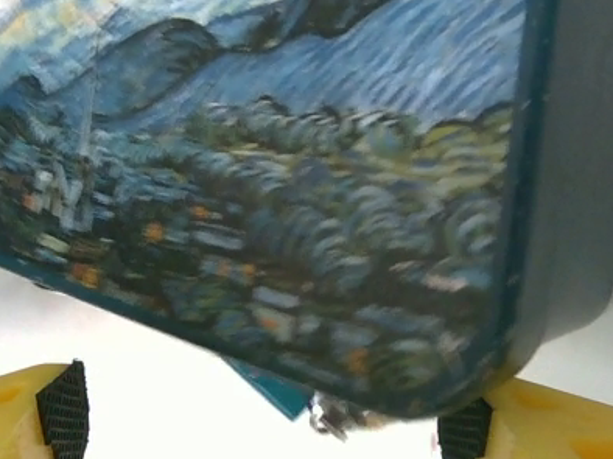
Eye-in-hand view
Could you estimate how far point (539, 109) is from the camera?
Roughly 6.6 centimetres.
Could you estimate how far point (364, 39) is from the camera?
Roughly 7.5 centimetres.
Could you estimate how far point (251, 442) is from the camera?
Roughly 17.5 centimetres.
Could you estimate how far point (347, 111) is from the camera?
Roughly 7.7 centimetres.
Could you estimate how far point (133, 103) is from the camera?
Roughly 9.8 centimetres.
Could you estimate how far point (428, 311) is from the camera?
Roughly 7.2 centimetres.
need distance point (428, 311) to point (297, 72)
I'd say 3.5 centimetres.
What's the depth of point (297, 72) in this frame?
8.1 centimetres.
